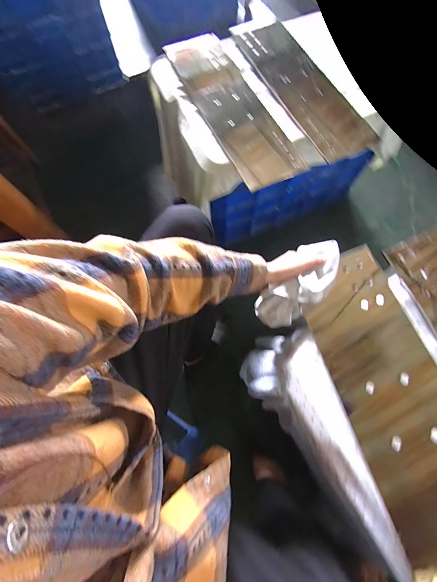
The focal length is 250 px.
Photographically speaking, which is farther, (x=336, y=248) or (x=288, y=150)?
(x=288, y=150)

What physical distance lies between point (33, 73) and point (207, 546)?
4.408 ft

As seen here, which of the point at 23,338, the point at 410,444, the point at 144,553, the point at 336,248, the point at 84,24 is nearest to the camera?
the point at 23,338

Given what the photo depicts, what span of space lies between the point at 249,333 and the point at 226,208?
44.1 cm

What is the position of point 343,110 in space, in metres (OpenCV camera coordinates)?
(0.304, -0.440, 0.611)

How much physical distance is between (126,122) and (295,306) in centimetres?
112.9

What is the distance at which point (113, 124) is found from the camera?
3.676ft

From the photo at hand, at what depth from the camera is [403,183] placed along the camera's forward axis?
1006 millimetres

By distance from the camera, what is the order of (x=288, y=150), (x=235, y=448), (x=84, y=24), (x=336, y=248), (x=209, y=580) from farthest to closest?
(x=84, y=24) > (x=235, y=448) > (x=288, y=150) > (x=336, y=248) > (x=209, y=580)

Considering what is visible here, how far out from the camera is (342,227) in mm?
1009

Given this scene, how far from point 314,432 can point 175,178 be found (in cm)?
88.1

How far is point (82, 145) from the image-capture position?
1.134m

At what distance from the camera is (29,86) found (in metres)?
0.894

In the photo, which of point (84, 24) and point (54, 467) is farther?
point (84, 24)

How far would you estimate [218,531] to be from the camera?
305 millimetres

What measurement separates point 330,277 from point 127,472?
1.360ft

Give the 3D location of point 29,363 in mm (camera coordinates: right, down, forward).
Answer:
(-126, 48, 166)

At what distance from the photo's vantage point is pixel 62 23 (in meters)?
0.796

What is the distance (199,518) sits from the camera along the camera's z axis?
0.934 feet

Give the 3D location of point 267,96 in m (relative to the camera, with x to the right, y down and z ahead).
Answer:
(0.126, -0.500, 0.643)

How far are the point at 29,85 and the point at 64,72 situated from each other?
0.429 feet

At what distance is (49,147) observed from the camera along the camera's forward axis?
3.728 feet

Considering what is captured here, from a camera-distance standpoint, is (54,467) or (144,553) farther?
(144,553)
